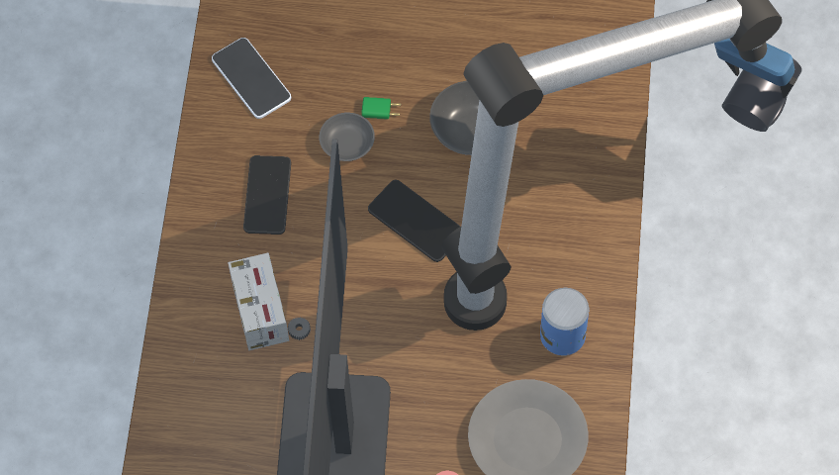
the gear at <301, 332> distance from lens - 12.2 ft
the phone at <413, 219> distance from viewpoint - 12.5 ft
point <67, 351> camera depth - 15.2 ft
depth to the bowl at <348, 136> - 12.7 ft
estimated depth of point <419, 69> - 12.9 ft
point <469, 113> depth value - 12.8 ft
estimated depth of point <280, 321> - 12.0 ft
